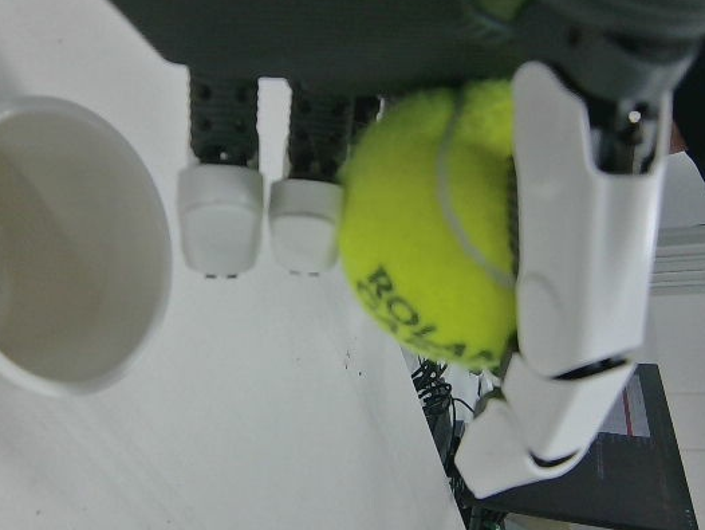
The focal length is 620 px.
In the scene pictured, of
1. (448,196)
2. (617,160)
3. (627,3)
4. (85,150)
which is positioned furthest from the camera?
(85,150)

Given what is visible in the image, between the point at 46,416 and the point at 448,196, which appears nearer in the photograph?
the point at 448,196

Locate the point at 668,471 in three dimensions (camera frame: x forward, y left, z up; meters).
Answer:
(0.932, -0.465, -0.304)

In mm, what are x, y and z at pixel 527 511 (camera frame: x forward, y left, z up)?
(890, -246, -348)

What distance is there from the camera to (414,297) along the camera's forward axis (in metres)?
0.11

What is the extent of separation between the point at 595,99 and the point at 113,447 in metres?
0.31

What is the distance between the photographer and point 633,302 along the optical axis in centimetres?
8.9

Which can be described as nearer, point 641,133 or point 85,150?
point 641,133

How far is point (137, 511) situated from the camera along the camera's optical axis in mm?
331

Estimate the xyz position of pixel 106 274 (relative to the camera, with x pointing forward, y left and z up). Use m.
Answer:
(0.238, 0.095, -0.004)

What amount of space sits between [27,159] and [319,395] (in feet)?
1.20

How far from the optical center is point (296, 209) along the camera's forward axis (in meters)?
0.13

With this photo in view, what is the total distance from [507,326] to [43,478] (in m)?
0.25

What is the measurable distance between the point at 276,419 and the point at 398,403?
0.935 ft

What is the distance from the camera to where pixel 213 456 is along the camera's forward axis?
395mm

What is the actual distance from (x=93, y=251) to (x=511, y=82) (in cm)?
18.9

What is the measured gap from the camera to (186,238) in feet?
0.42

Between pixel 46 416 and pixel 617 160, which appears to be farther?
pixel 46 416

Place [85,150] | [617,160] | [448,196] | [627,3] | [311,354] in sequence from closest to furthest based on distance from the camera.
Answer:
1. [627,3]
2. [617,160]
3. [448,196]
4. [85,150]
5. [311,354]

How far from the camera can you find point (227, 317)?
16.54 inches

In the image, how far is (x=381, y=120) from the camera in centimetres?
11.6

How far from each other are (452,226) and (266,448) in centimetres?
38.4

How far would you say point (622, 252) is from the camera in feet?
0.28
